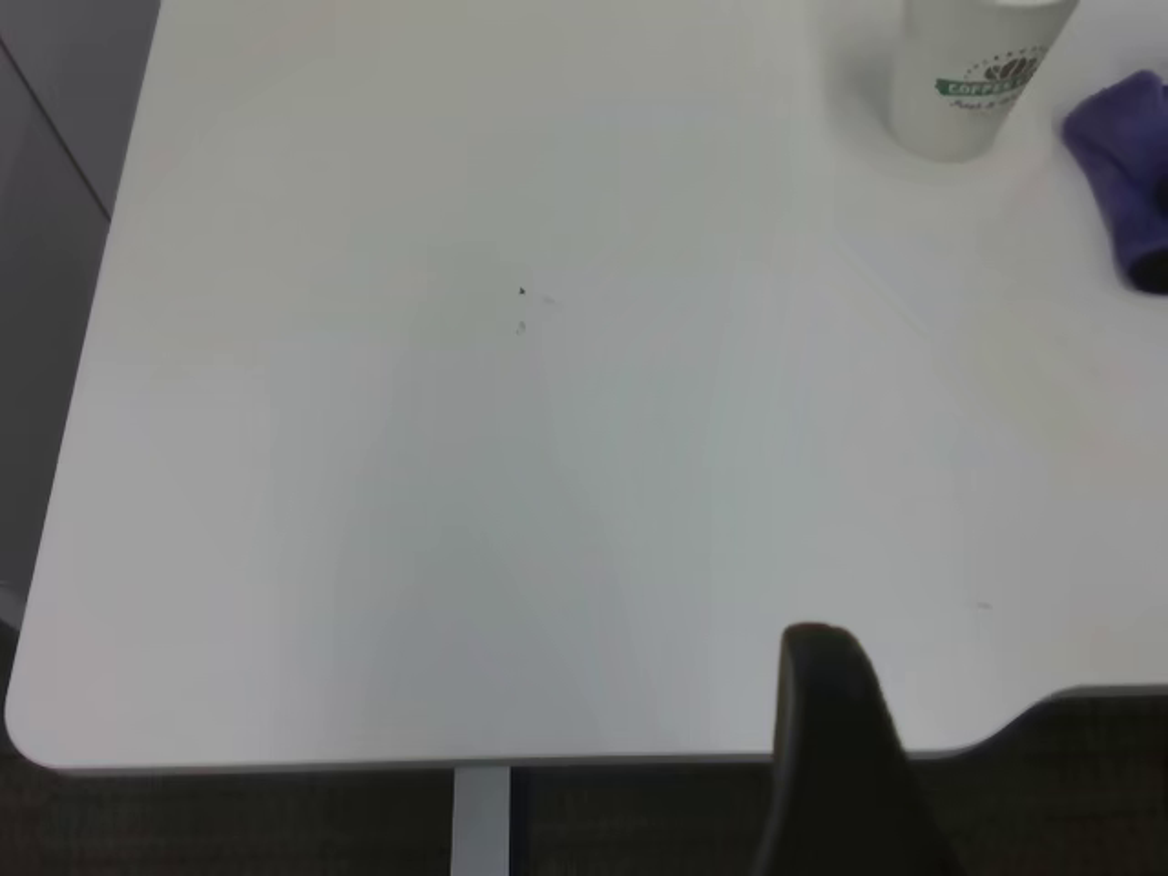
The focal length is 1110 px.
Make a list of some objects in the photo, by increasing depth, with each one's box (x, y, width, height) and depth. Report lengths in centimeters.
white paper coffee cup: [891, 0, 188, 161]; 52.8 cm
purple cloth: [1062, 71, 106, 223]; 58.3 cm

